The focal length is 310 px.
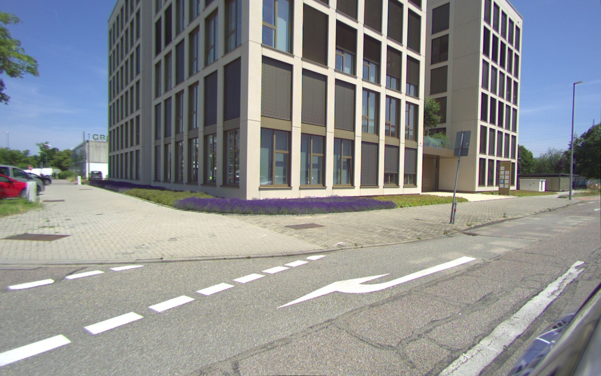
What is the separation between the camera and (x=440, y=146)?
34062 mm

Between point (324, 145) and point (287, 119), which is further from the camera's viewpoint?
point (324, 145)

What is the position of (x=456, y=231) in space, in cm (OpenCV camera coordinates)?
(536, 151, 1043)

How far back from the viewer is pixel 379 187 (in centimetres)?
2240

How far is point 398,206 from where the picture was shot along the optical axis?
1700cm

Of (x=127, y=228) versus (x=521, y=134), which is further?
(x=521, y=134)

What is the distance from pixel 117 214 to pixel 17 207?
161 inches

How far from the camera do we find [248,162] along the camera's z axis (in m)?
15.4

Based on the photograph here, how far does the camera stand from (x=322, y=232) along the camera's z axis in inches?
359

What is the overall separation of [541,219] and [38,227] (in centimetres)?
1865

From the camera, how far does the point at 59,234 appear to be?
7978 mm

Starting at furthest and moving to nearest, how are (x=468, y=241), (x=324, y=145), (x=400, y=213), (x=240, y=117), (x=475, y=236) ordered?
1. (x=324, y=145)
2. (x=240, y=117)
3. (x=400, y=213)
4. (x=475, y=236)
5. (x=468, y=241)

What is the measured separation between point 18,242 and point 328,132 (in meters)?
15.1

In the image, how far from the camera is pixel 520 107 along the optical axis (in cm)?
4237

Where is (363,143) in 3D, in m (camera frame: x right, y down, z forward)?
(4.59, -2.69, 21.34)

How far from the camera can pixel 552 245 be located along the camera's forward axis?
792 cm

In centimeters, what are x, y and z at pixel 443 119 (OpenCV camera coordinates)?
(1732, -737, 3674)

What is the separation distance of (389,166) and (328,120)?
23.7 feet

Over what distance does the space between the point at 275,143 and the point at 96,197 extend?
1094cm

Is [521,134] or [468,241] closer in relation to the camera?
[468,241]

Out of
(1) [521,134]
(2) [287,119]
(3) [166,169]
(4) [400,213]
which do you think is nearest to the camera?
(4) [400,213]

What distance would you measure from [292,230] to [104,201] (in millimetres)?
11732

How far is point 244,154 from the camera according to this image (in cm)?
1547
